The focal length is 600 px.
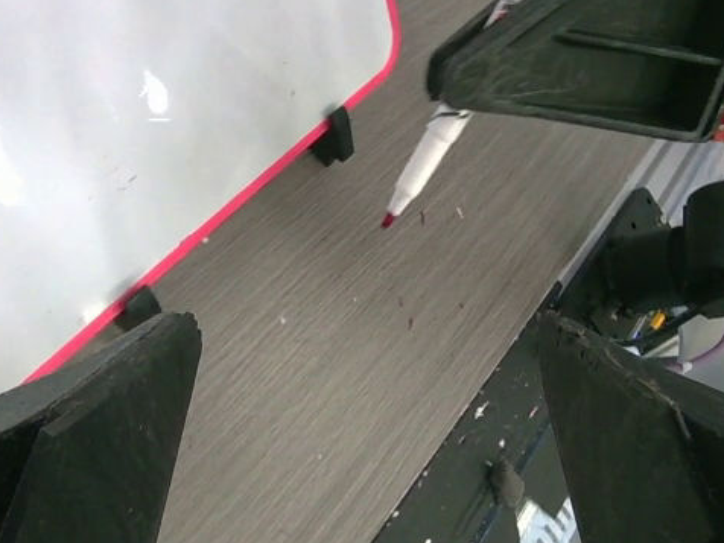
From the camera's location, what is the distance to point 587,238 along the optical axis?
498mm

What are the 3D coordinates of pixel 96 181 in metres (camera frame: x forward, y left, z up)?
(0.244, 0.108, 0.037)

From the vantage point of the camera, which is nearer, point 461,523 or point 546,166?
point 461,523

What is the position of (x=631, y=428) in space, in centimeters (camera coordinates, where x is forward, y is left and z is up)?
(9.6, -4.4, -2.6)

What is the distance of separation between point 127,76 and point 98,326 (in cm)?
10.6

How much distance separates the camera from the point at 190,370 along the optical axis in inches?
5.70

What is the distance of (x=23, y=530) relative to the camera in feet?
0.251

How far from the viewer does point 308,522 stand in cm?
32.2

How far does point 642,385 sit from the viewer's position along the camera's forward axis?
9.5 centimetres

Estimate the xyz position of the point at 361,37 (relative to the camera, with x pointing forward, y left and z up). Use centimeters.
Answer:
(34.3, 0.0, 13.6)

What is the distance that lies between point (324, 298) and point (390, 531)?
13.9 centimetres

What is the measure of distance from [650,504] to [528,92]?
0.119m

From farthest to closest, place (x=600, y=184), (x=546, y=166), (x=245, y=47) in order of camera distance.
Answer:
1. (x=600, y=184)
2. (x=546, y=166)
3. (x=245, y=47)

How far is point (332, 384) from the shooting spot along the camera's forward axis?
0.344 m

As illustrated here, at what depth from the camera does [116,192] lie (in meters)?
0.252

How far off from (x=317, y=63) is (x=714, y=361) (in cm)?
48.2

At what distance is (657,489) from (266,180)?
258mm

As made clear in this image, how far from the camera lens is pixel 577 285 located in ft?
1.529

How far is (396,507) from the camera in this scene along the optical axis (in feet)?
1.158

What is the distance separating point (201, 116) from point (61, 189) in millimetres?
71

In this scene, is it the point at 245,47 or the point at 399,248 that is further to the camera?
the point at 399,248

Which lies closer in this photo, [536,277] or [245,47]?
[245,47]

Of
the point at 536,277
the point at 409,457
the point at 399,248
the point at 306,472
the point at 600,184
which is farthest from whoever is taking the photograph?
the point at 600,184
